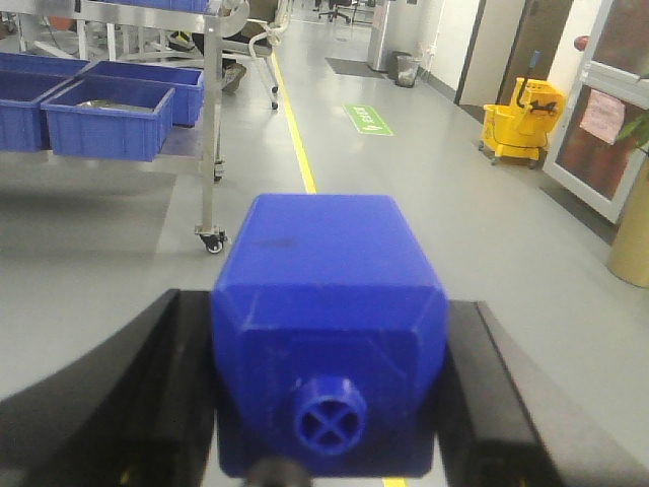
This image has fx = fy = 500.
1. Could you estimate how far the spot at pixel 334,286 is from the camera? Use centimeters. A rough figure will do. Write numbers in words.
Nine centimetres
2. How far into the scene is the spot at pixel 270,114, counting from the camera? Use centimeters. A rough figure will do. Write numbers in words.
Three hundred fifty-eight centimetres
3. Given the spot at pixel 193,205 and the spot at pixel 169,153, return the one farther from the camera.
The spot at pixel 193,205
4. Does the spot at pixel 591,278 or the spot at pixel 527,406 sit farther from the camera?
The spot at pixel 591,278
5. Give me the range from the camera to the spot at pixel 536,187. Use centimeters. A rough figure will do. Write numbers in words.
Two hundred ninety-seven centimetres
